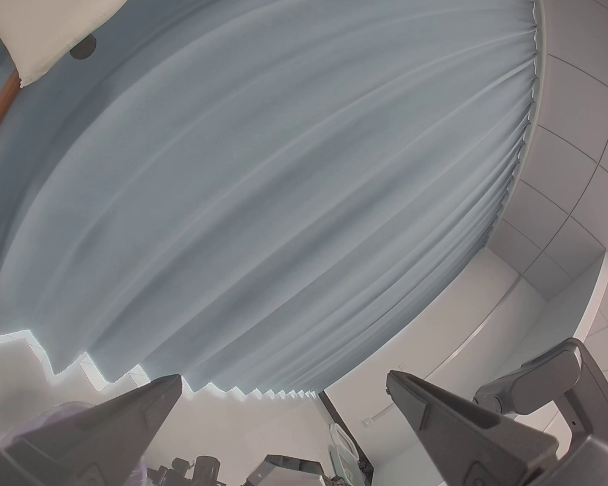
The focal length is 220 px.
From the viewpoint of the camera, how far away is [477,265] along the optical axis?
245.4cm

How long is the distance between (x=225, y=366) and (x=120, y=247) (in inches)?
25.93

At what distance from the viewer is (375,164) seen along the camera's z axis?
0.517 metres

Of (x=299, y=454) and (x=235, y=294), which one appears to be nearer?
(x=235, y=294)

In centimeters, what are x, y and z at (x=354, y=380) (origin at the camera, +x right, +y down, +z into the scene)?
(62.2, 157.1, 220.7)

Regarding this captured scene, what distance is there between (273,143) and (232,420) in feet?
3.828

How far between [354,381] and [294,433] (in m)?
1.253

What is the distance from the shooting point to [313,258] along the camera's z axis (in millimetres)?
653

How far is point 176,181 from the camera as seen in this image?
34.1cm

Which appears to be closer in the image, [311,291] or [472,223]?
[311,291]

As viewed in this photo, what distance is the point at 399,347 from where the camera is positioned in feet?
7.430

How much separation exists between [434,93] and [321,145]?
0.423m

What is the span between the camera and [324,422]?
1795 mm

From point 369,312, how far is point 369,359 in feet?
4.706

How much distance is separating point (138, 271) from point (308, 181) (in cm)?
40.1

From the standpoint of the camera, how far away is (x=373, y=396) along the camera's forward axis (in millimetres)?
2068

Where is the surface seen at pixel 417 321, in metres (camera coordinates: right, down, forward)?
(1.369, 0.896, 2.347)

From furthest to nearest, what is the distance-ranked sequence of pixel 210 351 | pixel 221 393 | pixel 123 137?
pixel 221 393 > pixel 210 351 > pixel 123 137

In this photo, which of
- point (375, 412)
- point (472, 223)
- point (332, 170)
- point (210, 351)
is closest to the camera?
point (332, 170)

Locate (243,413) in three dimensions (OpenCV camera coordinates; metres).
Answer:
(-0.309, 0.923, 0.933)

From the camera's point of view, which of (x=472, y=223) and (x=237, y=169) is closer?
(x=237, y=169)

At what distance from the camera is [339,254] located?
0.665 m

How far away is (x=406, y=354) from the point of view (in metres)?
2.209
